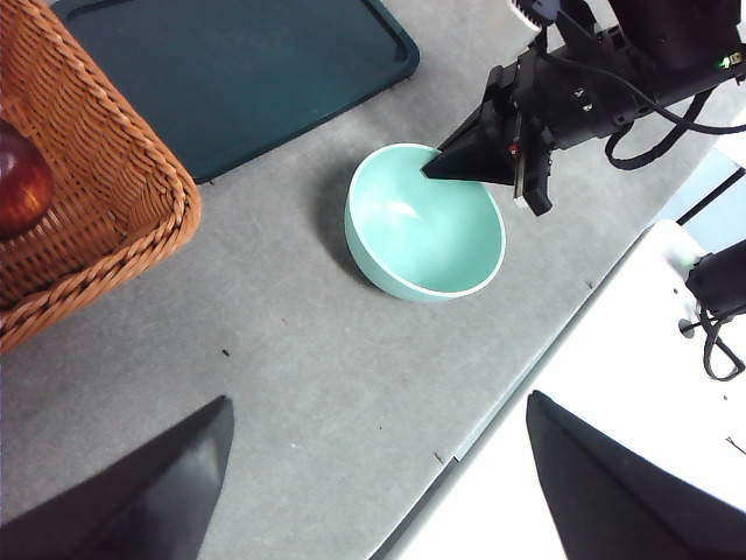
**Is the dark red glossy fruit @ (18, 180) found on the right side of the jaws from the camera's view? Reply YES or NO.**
NO

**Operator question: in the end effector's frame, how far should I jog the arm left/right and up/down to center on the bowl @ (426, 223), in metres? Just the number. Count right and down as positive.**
[0.034, 0.035]

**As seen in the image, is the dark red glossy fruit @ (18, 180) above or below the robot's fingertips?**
above

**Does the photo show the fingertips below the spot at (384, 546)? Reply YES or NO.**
NO

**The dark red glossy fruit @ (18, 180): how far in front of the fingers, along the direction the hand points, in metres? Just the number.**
0.162

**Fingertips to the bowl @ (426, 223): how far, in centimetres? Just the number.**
31.5

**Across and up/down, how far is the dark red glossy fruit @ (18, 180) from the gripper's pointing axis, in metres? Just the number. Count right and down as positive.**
[-0.183, -0.025]

